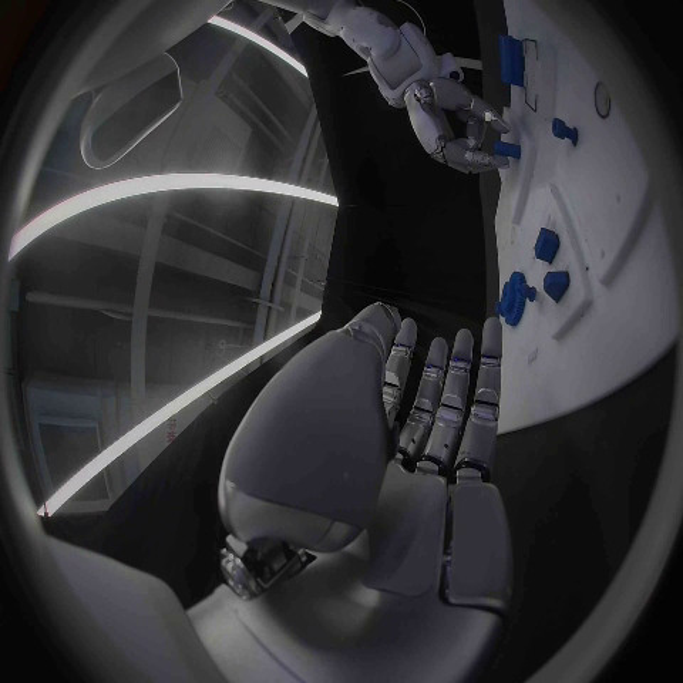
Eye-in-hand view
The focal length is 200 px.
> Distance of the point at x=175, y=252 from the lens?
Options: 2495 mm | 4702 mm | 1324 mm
1324 mm
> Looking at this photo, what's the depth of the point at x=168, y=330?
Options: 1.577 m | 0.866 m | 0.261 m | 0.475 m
1.577 m
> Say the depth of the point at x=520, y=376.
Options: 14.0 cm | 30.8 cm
14.0 cm
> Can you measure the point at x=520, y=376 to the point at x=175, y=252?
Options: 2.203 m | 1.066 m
2.203 m
